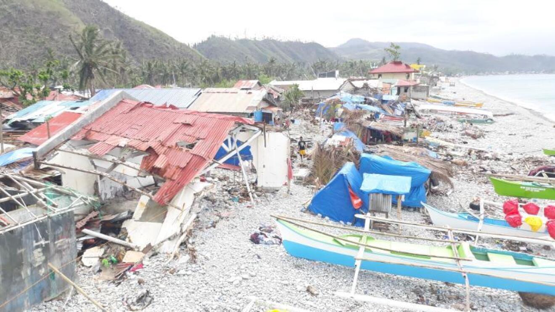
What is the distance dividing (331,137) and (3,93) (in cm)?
2901

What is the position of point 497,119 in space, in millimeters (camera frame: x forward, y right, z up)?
(47219, 28701, 4825)

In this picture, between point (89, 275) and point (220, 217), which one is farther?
point (220, 217)

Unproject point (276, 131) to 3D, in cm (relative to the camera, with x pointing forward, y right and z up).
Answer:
(1494, -4, 102)

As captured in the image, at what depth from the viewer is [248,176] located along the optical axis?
1722cm

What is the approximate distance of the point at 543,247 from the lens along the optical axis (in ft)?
38.4

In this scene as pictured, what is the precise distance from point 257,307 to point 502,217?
34.8 feet

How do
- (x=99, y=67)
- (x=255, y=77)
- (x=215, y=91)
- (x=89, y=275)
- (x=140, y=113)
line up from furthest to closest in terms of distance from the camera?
(x=255, y=77), (x=99, y=67), (x=215, y=91), (x=140, y=113), (x=89, y=275)

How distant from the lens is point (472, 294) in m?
8.74

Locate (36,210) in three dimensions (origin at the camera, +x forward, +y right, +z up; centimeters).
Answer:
(838, -557, -127)

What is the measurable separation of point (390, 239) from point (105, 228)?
8856mm

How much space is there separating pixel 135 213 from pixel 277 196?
574 cm

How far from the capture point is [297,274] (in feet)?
30.5

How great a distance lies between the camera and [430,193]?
15789 mm

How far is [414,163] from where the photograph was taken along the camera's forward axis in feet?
48.4

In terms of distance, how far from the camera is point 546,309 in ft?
27.1

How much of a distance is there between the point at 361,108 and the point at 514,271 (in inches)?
952

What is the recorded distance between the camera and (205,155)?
11.2 metres

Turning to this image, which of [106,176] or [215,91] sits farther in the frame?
[215,91]

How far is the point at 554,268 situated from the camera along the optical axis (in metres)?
8.23

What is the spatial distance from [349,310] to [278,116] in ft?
78.5

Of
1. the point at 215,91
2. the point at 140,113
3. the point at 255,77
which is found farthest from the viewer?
the point at 255,77
